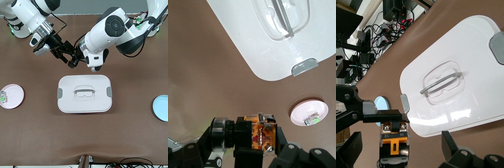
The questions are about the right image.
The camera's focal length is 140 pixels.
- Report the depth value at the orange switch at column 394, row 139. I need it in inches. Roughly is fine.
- 5in
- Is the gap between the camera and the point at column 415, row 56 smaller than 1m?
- Yes
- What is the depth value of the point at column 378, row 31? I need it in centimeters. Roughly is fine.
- 93cm
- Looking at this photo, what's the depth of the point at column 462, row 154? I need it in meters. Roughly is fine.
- 0.11m
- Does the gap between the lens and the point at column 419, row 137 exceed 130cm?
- No
